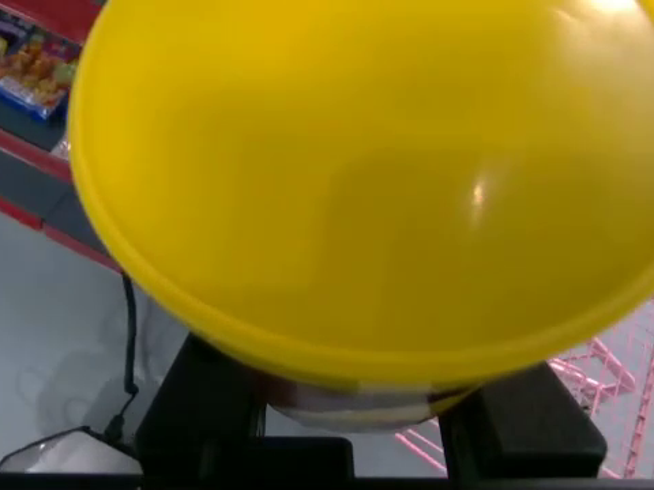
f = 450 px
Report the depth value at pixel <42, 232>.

As far as I can tell, pixel <42, 232> is 114.4 centimetres from the camera.

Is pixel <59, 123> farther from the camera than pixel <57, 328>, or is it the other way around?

Given pixel <59, 123> and pixel <57, 328>, the farther one from the lens is pixel <57, 328>.

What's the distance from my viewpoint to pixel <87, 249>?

The distance between the lens and pixel <87, 249> is 110.2 centimetres.

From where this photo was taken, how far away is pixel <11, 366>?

Pixel <11, 366> lies at roughly 106.0 centimetres from the camera.

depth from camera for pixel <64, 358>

In this image, the depth of pixel <64, 358> is roughly 107.1 centimetres.

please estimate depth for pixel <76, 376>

In this image, the depth of pixel <76, 376> is roughly 106.0 centimetres.

